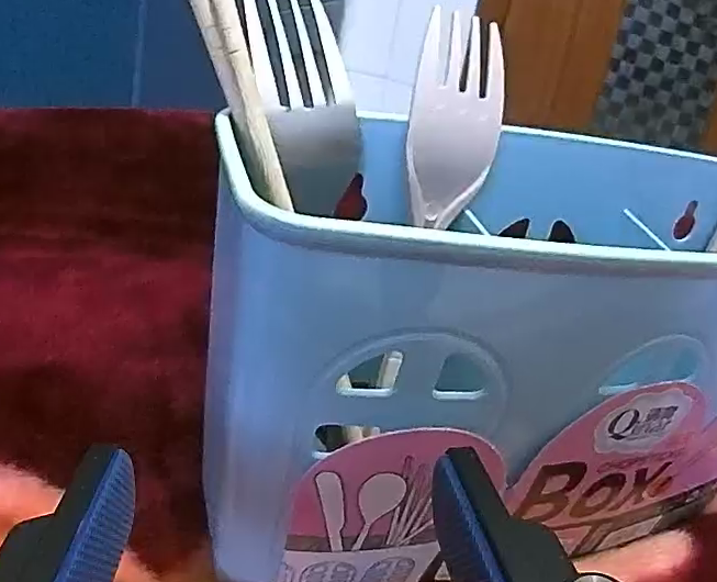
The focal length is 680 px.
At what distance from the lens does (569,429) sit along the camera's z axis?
0.489 feet

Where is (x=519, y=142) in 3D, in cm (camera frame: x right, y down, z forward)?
(4.5, -4.0, 18.0)

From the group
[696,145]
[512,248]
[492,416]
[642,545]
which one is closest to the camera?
[512,248]

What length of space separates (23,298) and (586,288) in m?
0.21

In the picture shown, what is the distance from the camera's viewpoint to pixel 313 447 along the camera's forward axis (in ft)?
0.46

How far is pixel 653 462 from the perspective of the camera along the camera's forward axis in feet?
0.56

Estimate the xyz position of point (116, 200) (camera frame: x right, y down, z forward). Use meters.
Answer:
(-0.116, -0.044, 0.312)

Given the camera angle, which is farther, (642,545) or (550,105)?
(550,105)

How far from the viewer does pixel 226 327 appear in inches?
5.43

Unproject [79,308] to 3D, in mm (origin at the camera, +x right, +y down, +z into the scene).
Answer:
(-104, 7, 240)

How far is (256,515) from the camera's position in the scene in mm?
152

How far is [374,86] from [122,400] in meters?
1.42

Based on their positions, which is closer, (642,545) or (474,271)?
(474,271)

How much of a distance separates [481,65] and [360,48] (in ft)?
4.63

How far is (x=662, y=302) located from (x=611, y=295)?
0.049 ft

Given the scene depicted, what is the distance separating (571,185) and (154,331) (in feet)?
0.50

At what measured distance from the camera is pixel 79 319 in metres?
0.23

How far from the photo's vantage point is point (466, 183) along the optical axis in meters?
0.17

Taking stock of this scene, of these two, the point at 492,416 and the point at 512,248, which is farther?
the point at 492,416

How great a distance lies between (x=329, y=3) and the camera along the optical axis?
135.0 cm

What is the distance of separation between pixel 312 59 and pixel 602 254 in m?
0.08

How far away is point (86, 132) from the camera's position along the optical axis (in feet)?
1.23

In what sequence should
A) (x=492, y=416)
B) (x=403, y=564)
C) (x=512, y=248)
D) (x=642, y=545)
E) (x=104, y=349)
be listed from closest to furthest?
(x=512, y=248)
(x=492, y=416)
(x=403, y=564)
(x=642, y=545)
(x=104, y=349)
